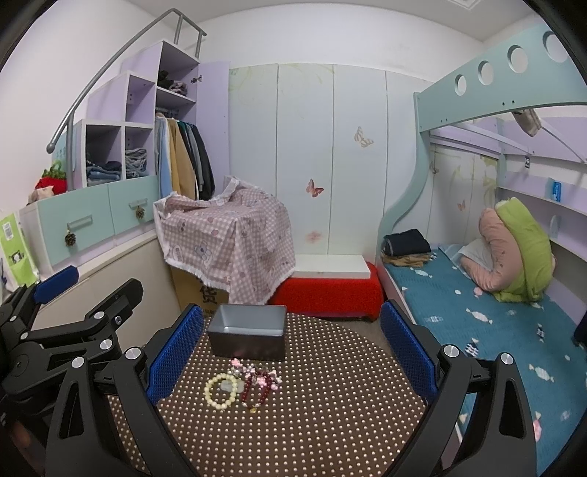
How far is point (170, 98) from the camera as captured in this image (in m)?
1.148

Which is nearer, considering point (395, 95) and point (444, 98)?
point (444, 98)

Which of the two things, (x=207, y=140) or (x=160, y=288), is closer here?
(x=160, y=288)

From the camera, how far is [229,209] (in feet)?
3.910

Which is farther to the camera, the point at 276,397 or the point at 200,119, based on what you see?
the point at 200,119

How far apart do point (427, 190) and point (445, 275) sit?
0.665 metres

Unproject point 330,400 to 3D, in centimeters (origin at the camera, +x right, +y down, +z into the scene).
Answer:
(6.6, 25.1, 30.0)

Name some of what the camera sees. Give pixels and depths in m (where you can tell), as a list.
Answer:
- brown dotted round table (330, 403): 0.293 m
- open grey metal box (248, 336): 0.371 m
- dark red bead bracelet (256, 390)
- bed (477, 304): 0.887 m
- cream bead bracelet (221, 389)

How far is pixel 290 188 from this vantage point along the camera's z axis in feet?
5.337

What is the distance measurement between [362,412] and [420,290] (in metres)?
1.037

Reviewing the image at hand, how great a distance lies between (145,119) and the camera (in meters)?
0.965

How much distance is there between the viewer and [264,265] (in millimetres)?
1234

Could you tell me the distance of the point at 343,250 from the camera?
1735 mm

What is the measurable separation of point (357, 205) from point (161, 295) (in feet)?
4.649

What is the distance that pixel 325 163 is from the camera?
5.044 feet

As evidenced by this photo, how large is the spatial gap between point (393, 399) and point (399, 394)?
0.014m

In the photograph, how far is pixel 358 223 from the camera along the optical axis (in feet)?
5.419

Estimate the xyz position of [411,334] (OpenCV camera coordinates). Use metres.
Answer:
(0.051, 0.037, 0.079)
